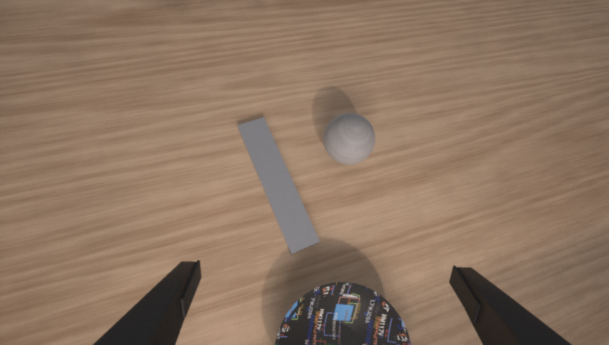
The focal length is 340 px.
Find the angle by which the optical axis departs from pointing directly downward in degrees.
23°
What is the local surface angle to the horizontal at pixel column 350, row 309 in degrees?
42°
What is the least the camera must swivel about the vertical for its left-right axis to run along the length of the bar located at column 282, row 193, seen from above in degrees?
66°
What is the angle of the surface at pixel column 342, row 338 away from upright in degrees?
90°
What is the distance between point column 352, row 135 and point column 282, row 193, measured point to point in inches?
3 inches
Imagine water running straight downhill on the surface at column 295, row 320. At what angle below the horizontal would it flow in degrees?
46°
